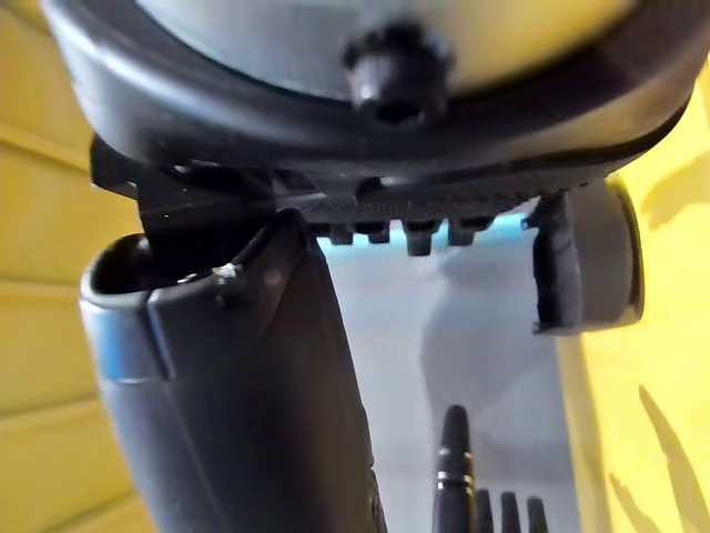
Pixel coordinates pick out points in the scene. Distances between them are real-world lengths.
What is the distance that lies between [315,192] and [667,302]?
8.45 inches

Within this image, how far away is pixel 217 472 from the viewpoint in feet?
0.20

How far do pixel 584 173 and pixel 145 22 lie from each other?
7.4cm

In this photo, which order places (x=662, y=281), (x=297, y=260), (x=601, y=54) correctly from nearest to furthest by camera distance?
(x=601, y=54), (x=297, y=260), (x=662, y=281)

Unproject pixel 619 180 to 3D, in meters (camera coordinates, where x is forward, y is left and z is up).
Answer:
(0.227, -0.175, 0.062)

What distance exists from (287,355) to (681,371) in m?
0.21

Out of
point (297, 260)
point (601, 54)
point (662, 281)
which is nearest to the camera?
point (601, 54)

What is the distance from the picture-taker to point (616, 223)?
20.8 centimetres

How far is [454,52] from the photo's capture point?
43mm

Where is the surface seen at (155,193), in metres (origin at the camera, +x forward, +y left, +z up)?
(0.067, 0.041, 0.015)

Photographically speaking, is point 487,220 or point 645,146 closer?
point 645,146

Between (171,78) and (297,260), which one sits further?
(297,260)

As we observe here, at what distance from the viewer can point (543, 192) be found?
6.9 cm

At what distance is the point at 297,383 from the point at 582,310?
0.730 ft

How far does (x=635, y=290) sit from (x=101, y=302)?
0.909 ft

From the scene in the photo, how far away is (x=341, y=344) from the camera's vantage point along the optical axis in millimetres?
82

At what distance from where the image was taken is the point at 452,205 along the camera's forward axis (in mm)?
76

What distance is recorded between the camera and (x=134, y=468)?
0.06 meters

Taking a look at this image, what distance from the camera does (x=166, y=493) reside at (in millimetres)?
63

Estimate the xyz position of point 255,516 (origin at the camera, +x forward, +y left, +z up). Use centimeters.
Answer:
(6.4, 2.0, -4.7)

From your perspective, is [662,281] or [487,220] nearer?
[487,220]

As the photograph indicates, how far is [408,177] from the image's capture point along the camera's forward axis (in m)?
0.06

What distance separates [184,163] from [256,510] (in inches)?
2.61
